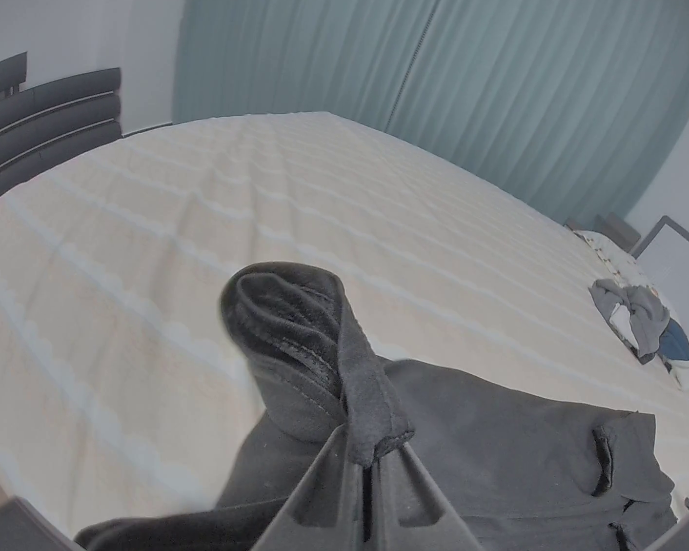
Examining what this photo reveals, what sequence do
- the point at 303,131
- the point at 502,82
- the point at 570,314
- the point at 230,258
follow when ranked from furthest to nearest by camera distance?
1. the point at 502,82
2. the point at 303,131
3. the point at 570,314
4. the point at 230,258

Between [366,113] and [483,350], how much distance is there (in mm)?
1507

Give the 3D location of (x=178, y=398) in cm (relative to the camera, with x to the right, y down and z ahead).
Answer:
(-10.2, 7.2, 12.7)

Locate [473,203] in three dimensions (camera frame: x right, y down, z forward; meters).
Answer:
(0.347, -0.202, 0.631)

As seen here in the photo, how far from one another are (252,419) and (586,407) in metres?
0.32

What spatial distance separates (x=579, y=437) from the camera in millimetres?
143

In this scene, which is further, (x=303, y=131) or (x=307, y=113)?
(x=307, y=113)

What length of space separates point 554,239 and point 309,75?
152.7 cm

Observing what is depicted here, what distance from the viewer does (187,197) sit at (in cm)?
28.1

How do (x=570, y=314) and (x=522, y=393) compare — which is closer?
(x=522, y=393)

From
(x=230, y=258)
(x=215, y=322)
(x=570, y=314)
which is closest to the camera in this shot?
(x=215, y=322)

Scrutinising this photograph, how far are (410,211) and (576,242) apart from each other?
1051mm

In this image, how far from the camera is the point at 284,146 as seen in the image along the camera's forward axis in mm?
528

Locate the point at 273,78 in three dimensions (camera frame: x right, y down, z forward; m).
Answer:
(-0.460, -1.225, 1.341)

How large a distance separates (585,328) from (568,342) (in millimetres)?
113

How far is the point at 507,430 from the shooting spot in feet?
0.47

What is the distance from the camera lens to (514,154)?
1.20 m

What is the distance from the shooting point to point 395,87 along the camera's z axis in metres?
1.21

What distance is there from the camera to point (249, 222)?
0.28m

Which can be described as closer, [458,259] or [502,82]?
[458,259]

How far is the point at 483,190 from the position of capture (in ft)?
2.85

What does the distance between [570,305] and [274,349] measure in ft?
1.74

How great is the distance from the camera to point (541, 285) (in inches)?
15.25
